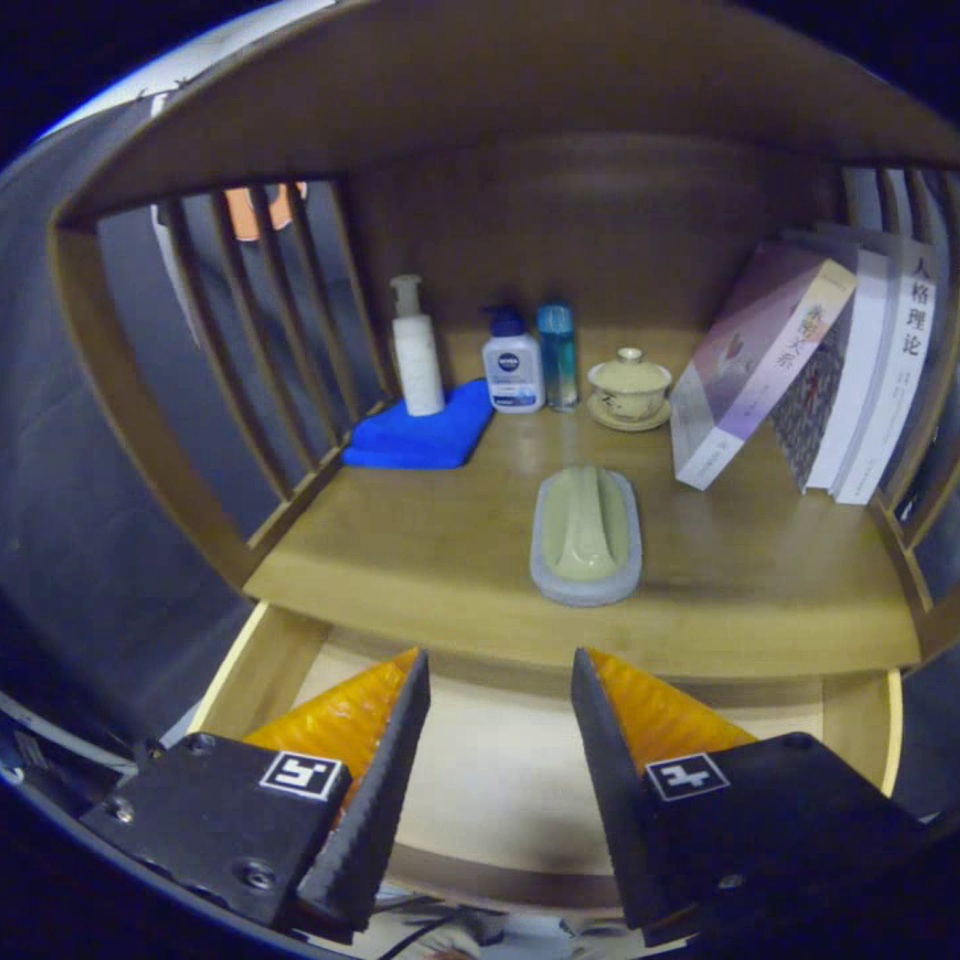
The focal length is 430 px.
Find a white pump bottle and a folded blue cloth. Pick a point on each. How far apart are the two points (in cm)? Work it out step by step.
White pump bottle: at (415, 347), depth: about 43.3 cm
Folded blue cloth: at (419, 434), depth: about 42.2 cm
Gap across the image: about 11.2 cm
Depth gap = 43.3 - 42.2 = 1.1 cm
Total distance = sqrt(gap across the image^2 + depth gap^2) = sqrt(11.2^2 + 1.1^2) = 11.3 cm
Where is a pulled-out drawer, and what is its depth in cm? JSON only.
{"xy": [499, 787], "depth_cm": 25.7}
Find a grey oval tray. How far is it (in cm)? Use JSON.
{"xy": [586, 534], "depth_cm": 25.6}
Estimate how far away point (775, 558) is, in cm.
26.6
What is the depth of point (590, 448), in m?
0.407
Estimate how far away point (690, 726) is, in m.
0.084
